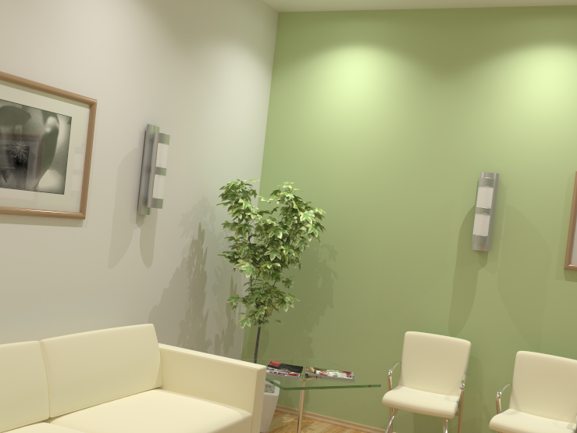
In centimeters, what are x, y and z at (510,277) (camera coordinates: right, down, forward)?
(163, 45, 502)

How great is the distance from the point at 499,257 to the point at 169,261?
2397 millimetres

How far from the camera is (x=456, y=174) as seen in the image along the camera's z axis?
5.24 metres

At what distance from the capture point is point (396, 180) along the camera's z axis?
544 centimetres

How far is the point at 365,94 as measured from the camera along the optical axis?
559 cm

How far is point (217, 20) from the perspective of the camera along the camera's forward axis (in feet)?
16.9

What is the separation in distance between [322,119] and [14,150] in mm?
2767

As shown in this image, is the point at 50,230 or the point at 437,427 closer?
the point at 50,230

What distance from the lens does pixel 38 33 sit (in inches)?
144

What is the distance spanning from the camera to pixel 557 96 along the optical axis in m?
4.95

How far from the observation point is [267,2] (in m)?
5.75

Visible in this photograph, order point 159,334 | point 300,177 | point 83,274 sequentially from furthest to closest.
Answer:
point 300,177 > point 159,334 > point 83,274

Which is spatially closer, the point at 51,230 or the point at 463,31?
the point at 51,230

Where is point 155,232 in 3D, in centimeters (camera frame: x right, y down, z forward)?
(-90, 11, 472)

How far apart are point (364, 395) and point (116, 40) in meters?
3.22

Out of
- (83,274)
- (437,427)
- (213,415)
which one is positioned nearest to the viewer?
(213,415)

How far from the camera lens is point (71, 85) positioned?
391 centimetres

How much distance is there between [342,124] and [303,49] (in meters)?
0.74

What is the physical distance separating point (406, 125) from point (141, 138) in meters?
2.10

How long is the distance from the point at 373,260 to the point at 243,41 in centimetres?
200

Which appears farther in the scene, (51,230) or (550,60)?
(550,60)

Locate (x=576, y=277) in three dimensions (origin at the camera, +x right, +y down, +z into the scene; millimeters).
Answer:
(2036, 427, 4825)

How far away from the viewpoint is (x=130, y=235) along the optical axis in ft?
14.7
